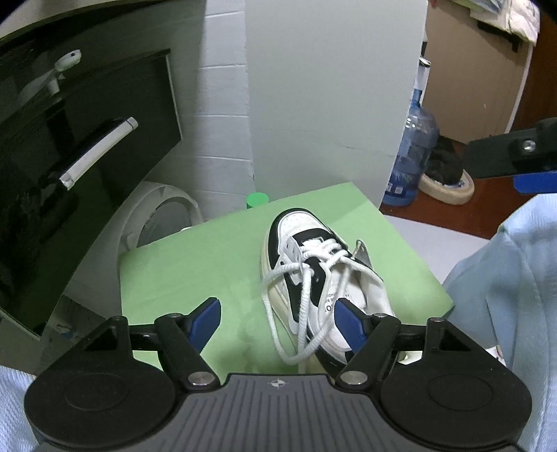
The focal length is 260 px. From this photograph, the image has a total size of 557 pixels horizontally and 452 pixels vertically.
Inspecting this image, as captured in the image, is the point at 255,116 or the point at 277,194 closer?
the point at 255,116

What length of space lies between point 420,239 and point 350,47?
73.0 cm

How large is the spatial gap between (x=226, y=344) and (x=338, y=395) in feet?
0.884

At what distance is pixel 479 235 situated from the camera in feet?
2.902

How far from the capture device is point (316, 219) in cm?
33.2

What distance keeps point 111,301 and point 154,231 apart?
0.185 meters

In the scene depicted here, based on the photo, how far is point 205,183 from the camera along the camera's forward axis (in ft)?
1.934

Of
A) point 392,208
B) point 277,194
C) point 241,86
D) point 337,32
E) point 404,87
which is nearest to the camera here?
point 337,32

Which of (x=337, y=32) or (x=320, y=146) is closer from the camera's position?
(x=337, y=32)

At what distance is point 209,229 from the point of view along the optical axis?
41.4cm

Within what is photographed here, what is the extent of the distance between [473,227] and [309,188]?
2.897ft

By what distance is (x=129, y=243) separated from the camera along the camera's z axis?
398mm

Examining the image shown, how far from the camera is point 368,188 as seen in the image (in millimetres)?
500

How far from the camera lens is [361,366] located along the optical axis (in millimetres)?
63

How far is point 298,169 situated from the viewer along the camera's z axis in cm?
50.9

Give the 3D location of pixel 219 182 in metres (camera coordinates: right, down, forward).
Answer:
(-0.137, -0.140, 0.579)

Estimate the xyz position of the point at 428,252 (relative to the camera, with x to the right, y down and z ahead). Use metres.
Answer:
(0.522, 0.036, 0.801)

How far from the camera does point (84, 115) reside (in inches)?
8.84

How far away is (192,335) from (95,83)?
339mm

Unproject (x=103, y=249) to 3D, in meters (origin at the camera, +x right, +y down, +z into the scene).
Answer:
(-0.315, 0.014, 0.390)

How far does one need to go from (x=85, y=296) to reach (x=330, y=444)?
657 millimetres

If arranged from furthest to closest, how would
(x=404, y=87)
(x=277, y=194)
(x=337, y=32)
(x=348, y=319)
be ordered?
(x=277, y=194)
(x=404, y=87)
(x=337, y=32)
(x=348, y=319)

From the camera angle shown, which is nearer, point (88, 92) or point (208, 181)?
point (88, 92)
